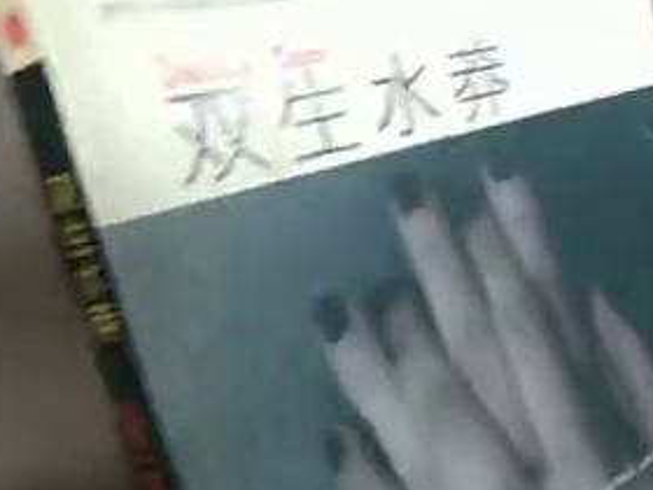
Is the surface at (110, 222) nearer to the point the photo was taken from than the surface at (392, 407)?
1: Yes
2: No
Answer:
1
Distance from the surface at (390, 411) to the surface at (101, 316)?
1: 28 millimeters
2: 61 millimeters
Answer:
2
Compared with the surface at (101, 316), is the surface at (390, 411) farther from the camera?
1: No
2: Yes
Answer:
2
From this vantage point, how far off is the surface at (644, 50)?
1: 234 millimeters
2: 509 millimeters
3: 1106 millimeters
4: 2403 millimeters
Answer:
1
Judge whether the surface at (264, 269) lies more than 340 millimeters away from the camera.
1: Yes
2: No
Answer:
2
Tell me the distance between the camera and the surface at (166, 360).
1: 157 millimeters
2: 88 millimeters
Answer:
1
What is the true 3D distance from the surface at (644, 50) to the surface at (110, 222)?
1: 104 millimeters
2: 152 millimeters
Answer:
2
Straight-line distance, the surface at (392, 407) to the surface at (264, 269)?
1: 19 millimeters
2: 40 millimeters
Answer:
2
